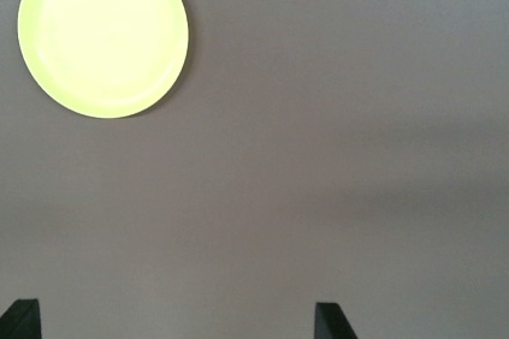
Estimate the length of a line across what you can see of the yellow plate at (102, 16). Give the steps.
Actual span: about 18.5 cm
Opposite edges: (18, 30), (187, 30)
Span in the image = 187 - 18 = 169 px
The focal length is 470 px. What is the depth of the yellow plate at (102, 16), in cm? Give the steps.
Depth = focal length * actual span / span in the image = 470 * 18.5 / 169 = 51.4 cm
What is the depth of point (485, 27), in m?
0.51
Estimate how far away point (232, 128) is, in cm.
54.3
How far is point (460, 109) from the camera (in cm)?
53.0
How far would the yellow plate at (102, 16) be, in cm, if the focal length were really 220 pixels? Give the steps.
Depth = focal length * actual span / span in the image = 220 * 18.5 / 169 = 24.1 cm
